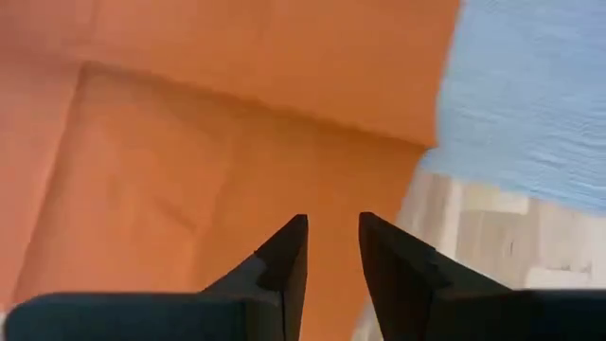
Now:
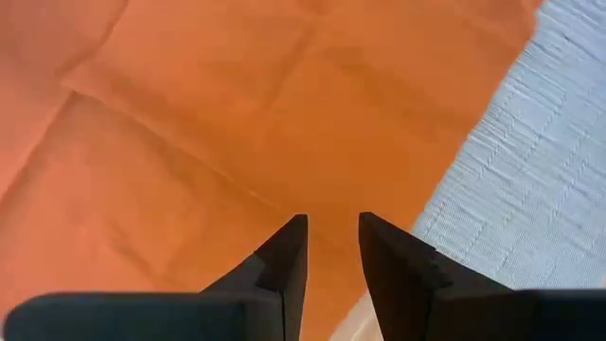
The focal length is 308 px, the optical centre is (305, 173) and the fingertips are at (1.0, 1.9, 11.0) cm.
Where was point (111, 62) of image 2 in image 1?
[106, 36]
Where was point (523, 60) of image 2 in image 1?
out of view
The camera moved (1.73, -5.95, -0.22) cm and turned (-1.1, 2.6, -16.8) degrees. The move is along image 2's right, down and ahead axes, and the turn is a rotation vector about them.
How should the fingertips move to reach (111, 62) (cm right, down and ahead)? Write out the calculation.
Match in image 1: (106, 36)
Lens distortion: small
With the camera's turn undone = (106, 36) rotated by (1.1, -2.6, 16.8) degrees = (135, -31)
Parallax in y = -31 - 62 = -93 px
Pixels from centre = -31 - 173 = -204 px
Depth = (focal length · move down - pixels from centre · move ahead) / parallax = (308 · (-5.95) - (-204) · (-0.22)) / (-93) = (-1832.6 - 44.88) / (-93) = -1877.48 / (-93) = 20.2 cm
Right of the camera ≈ -13.0 cm
Down from the camera ≈ -7.4 cm
Offset = (right, down, depth) - fingertips = (-13.0, -7.4, 20.2) - (1.0, 1.9, 11.0) = (-14.0, -9.3, 9.2) cm
Between the fingers? no
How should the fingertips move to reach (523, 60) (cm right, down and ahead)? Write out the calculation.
Match in image 1: out of view, so can't triangulate
Depth by eye ≈ 20.1 cm
Right of the camera ≈ 14.4 cm
Down from the camera ≈ -7.5 cm
Offset = (right, down, depth) - fingertips = (14.4, -7.5, 20.1) - (1.0, 1.9, 11.0) = (13.4, -9.4, 9.1) cm
Between the fingers? no
